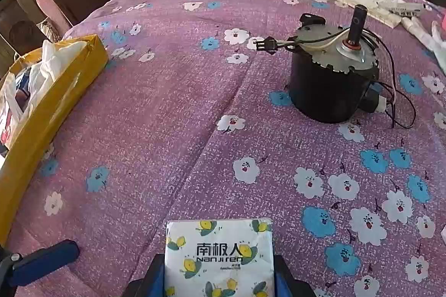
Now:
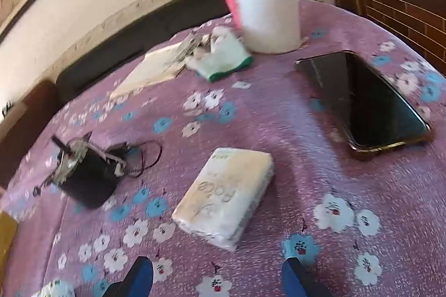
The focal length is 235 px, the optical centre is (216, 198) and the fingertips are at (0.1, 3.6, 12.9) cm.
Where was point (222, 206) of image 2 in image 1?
out of view
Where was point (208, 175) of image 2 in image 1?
out of view
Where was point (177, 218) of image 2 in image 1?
out of view
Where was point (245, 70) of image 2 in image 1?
out of view
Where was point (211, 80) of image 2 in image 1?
out of view
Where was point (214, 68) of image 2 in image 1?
out of view
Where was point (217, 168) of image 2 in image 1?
out of view
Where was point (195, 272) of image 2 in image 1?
[441, 285]
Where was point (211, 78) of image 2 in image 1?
out of view
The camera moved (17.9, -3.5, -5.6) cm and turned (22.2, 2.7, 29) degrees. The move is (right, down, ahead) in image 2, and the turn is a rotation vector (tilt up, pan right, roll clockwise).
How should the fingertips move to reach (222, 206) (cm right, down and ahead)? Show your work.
In image 1: out of view, so can't triangulate
Depth by eye ≈ 14.0 cm
Right of the camera = (x − centre x) × depth / focal length = (222 − 216) × 14.0 / 235 = 0.4 cm
Down from the camera = (y − centre y) × depth / focal length = (206 − 198) × 14.0 / 235 = 0.5 cm
Offset = (right, down, depth) − fingertips = (0.4, 0.5, 14.0) − (0.1, 3.6, 12.9) = (0.3, -3.1, 1.1) cm
Between the fingers? no
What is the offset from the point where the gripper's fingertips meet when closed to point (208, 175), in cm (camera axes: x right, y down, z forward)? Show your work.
In image 1: out of view, so can't triangulate
Depth by eye ≈ 16.1 cm
Right of the camera = (x − centre x) × depth / focal length = (208 − 216) × 16.1 / 235 = -0.5 cm
Down from the camera = (y − centre y) × depth / focal length = (175 − 198) × 16.1 / 235 = -1.6 cm
Offset = (right, down, depth) − fingertips = (-0.5, -1.6, 16.1) − (0.1, 3.6, 12.9) = (-0.6, -5.2, 3.2) cm
Between the fingers? no
